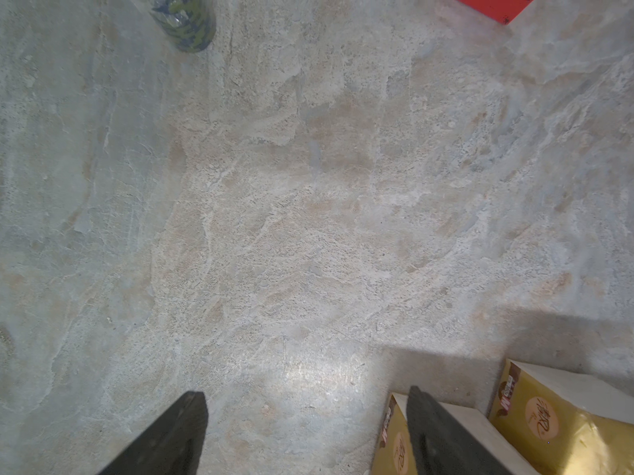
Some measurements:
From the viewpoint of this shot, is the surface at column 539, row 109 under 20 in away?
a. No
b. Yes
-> b
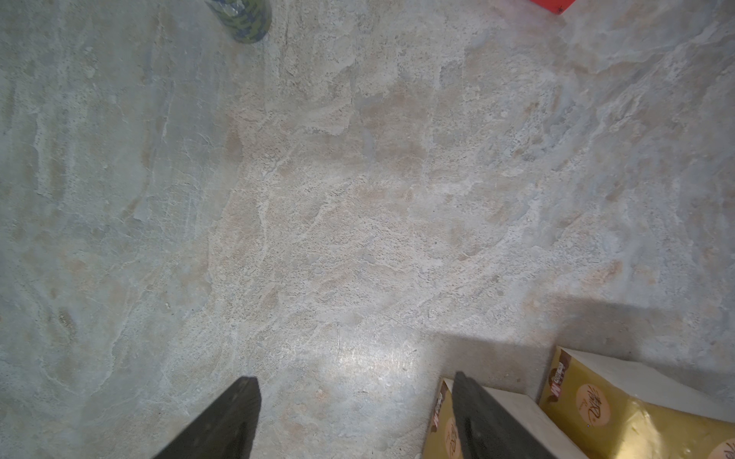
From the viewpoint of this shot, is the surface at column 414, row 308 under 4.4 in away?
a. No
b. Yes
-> a
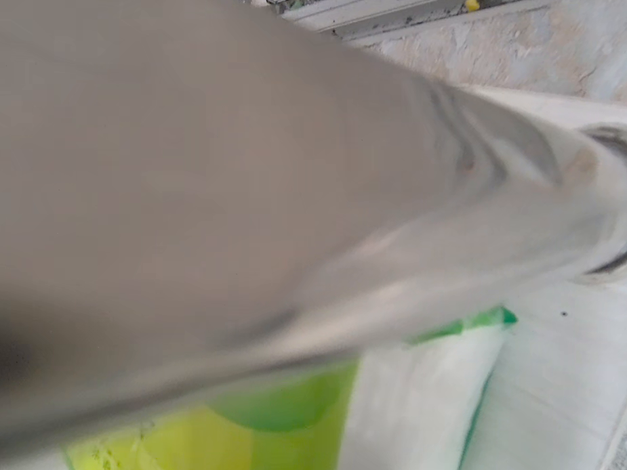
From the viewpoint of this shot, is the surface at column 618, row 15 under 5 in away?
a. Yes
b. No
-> b
